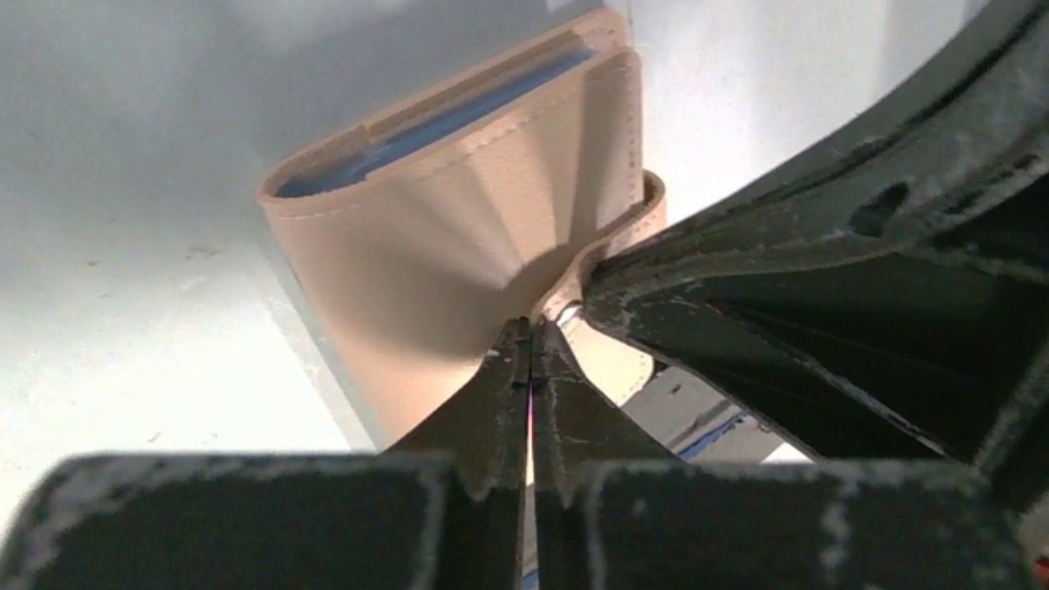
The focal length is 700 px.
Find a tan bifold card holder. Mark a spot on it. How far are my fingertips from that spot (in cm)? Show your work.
Where the fingertips would meet: at (532, 340), depth ≈ 14.9 cm
Tan bifold card holder: at (451, 209), depth ≈ 12.4 cm
Ahead = object depth − fingertip depth = 12.4 − 14.9 = -2.5 cm
Right of the fingertips ≈ -1.4 cm
Down from the fingertips ≈ -2.6 cm
Distance = √(ahead² + right² + down²) = √((-2.5)² + (-1.4)² + (-2.6)²) = 3.9 cm
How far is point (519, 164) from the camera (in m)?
0.128
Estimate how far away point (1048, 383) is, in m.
0.086
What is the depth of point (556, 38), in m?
0.136
